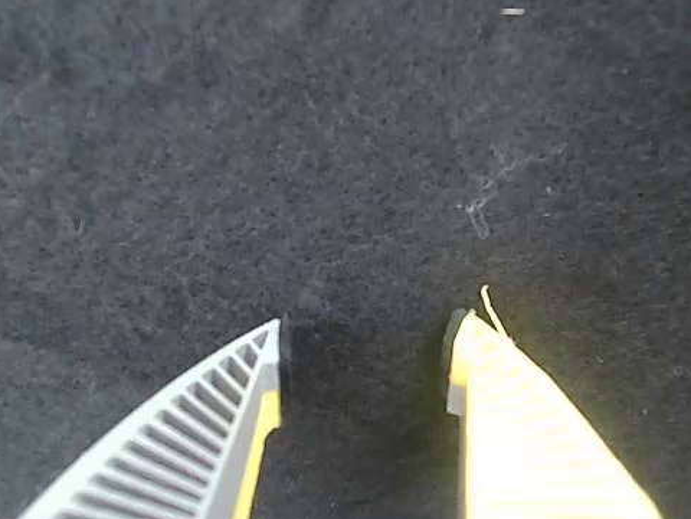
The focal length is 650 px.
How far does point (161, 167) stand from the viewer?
126mm

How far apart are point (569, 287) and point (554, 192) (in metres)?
0.020

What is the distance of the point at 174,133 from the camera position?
0.124 metres

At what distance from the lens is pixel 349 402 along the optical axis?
0.470 feet

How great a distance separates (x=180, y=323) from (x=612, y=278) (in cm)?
8.9

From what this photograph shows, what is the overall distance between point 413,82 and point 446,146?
0.044 ft

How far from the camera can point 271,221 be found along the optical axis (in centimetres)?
12.9

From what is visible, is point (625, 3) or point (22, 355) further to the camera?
point (22, 355)

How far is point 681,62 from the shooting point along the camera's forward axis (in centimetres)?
11.6

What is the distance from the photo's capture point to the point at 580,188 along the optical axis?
12.5cm

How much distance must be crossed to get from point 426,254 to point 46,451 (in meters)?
0.097

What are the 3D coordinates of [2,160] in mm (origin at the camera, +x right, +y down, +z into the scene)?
(-67, -19, 126)

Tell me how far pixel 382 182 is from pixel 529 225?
0.030 m

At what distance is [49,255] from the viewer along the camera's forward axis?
0.434 feet

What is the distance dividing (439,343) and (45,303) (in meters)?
0.083

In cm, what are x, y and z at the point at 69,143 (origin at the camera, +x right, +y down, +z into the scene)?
(-5.3, -2.2, 12.5)

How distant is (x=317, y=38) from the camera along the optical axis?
0.117m

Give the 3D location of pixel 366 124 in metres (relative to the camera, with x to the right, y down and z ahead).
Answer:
(0.004, -0.025, 0.122)

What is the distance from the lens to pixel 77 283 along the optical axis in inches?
5.28
